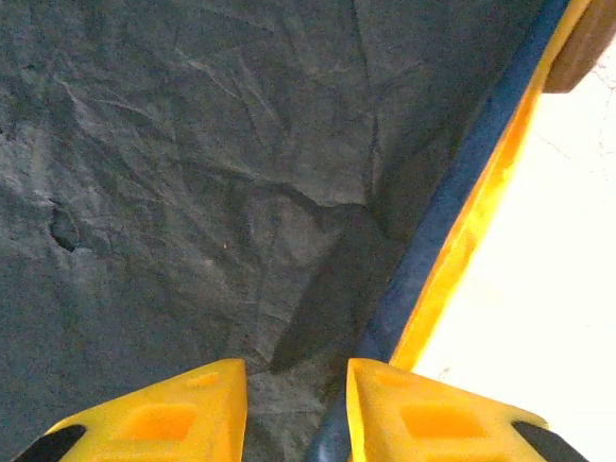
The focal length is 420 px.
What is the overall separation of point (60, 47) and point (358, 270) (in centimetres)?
7.4

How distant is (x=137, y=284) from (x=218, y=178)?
30mm

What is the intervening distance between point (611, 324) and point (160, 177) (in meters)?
0.149

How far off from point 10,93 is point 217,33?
0.043m

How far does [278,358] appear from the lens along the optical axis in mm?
96

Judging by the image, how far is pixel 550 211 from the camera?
13.0cm

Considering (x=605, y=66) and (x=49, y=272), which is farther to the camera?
(x=605, y=66)

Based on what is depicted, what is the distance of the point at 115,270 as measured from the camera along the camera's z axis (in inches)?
3.56

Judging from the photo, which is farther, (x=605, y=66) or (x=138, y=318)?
(x=605, y=66)

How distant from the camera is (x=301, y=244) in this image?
89 mm

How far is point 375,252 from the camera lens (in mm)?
91

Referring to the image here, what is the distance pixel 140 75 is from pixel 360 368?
72 mm

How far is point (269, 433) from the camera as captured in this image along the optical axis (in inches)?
3.85

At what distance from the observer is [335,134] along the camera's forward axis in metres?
0.086

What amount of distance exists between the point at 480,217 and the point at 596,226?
0.067 meters

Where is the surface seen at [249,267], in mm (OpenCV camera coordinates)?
(-13, 8, 90)

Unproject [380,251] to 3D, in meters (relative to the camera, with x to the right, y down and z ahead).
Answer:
(0.016, 0.004, 0.091)

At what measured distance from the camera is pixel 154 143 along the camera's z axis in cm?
8.2

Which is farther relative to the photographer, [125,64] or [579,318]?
[579,318]

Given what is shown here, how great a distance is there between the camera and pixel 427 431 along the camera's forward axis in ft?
0.241

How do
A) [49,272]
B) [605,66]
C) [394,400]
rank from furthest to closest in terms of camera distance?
1. [605,66]
2. [49,272]
3. [394,400]

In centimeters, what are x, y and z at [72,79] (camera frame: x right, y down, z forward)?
(-4.6, -3.0, 7.9)

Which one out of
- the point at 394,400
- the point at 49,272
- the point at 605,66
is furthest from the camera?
the point at 605,66
